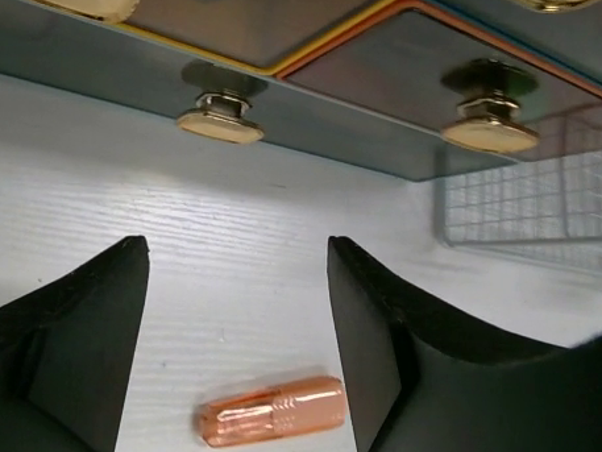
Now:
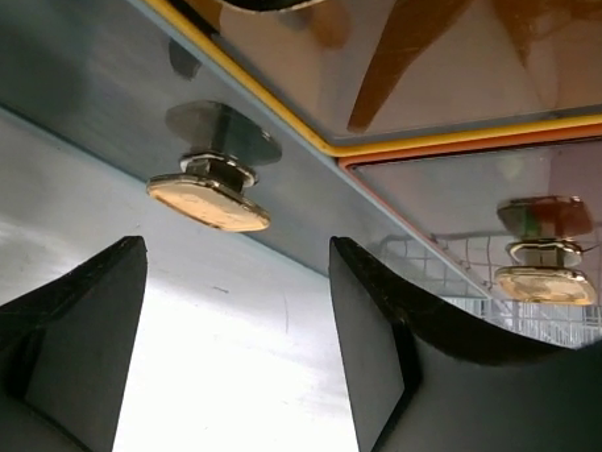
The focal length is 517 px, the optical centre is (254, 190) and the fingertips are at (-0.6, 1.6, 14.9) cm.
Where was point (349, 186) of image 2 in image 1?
[297, 91]
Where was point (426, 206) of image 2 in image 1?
[361, 90]
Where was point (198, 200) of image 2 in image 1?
[212, 127]
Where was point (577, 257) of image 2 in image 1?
[517, 111]
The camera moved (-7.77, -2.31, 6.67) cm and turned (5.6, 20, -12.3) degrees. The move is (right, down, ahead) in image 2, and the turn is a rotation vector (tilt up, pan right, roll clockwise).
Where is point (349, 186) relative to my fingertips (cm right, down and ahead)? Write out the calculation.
Match in image 1: (297, 91)
Lens distortion: small
Corrected for the turn = (297, 91) rotated by (-5.6, -20, 12.3) degrees = (130, 133)
Disparity in x = 130 - 349 = -219 px
Pixels from centre = 130 - 254 = -124 px
Depth = (focal length * move right - pixels from centre * move ahead) / disparity = (517 * (-7.77) - (-124) * 6.67) / (-219) = (-4017.09 - (-827.08)) / (-219) = -3190.01 / (-219) = 14.6 cm
Right of the camera = (x - centre x) * depth / focal length = (349 - 254) * 14.6 / 517 = 2.7 cm
Down from the camera = (y - centre y) * depth / focal length = (186 - 190) * 14.6 / 517 = -0.1 cm
Offset = (right, down, depth) - fingertips = (2.7, -0.1, 14.6) - (-0.6, 1.6, 14.9) = (3.3, -1.7, -0.3) cm
Between the fingers? maybe
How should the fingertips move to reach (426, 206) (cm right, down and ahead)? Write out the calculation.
Match in image 1: (361, 90)
Lens distortion: small
Corrected for the turn = (361, 90) rotated by (-5.6, -20, 12.3) degrees = (193, 148)
Disparity in x = 193 - 426 = -233 px
Pixels from centre = 193 - 254 = -61 px
Depth = (focal length * move right - pixels from centre * move ahead) / disparity = (517 * (-7.77) - (-61) * 6.67) / (-233) = (-4017.09 - (-406.87)) / (-233) = -3610.22 / (-233) = 15.5 cm
Right of the camera = (x - centre x) * depth / focal length = (426 - 254) * 15.5 / 517 = 5.2 cm
Down from the camera = (y - centre y) * depth / focal length = (206 - 190) * 15.5 / 517 = 0.5 cm
Offset = (right, down, depth) - fingertips = (5.2, 0.5, 15.5) - (-0.6, 1.6, 14.9) = (5.8, -1.1, 0.6) cm
Between the fingers? no
